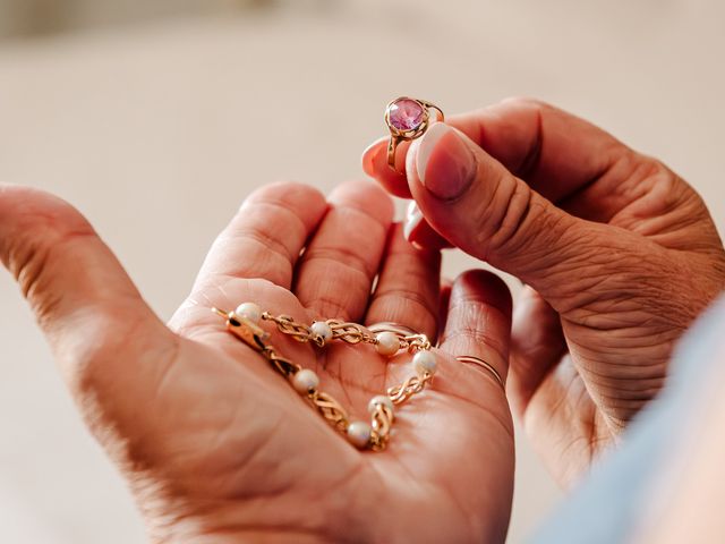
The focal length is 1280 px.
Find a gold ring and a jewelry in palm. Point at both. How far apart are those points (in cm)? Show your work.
Gold ring: pixel (407, 122), depth ≈ 34.2 cm
Jewelry in palm: pixel (348, 334), depth ≈ 34.2 cm
Difference in the image plane ≈ 5.9 cm
Depth difference = 34.2 - 34.2 = 0.0 cm
Total distance = √(difference in the image plane² + depth difference²) = √(5.9² + 0.0²) = 5.9 cm
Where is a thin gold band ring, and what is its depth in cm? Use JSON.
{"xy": [484, 367], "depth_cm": 34.8}
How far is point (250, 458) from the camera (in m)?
0.284
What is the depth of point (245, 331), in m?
0.314
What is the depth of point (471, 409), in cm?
32.1
